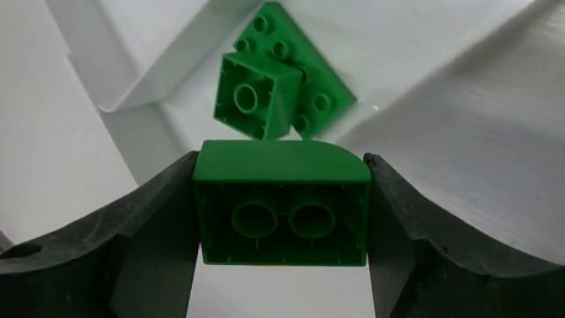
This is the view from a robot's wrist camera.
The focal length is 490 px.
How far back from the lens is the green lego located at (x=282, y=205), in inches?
5 inches.
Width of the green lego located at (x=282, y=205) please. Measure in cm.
5 centimeters.
